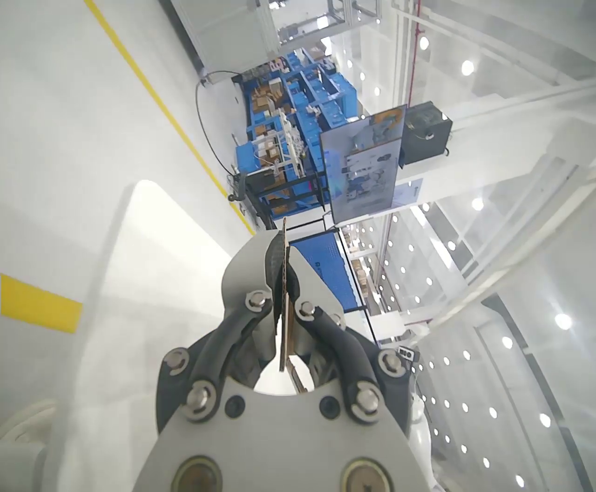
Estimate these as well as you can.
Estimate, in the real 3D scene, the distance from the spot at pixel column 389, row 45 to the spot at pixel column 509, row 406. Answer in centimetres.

800.9 cm or so.

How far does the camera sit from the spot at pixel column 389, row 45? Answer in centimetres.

About 461.5 cm.

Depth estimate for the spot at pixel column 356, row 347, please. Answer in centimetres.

Close to 7.2 cm.

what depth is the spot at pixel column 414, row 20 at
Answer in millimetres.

The camera is 3805 mm from the spot at pixel column 414, row 20.

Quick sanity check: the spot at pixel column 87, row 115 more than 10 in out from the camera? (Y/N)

Y.

